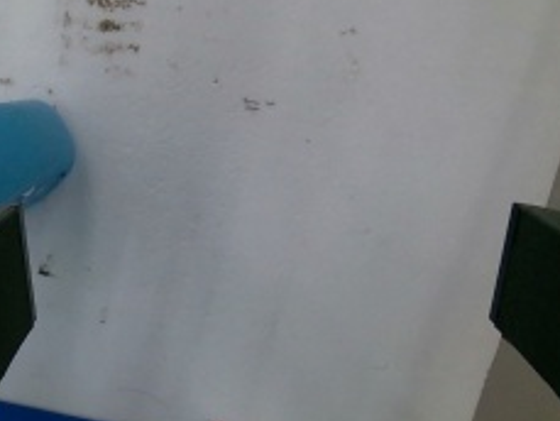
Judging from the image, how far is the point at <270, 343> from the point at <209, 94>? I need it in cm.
Straight line: 14.1cm.
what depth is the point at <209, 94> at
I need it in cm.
It's roughly 26.7cm from the lens.
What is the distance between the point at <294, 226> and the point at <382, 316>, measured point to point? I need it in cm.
Around 7.2cm, point to point.
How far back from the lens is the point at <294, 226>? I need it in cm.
28.6cm from the camera.
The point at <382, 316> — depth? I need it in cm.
It's 30.3cm away.
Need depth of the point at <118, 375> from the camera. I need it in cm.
29.7cm from the camera.
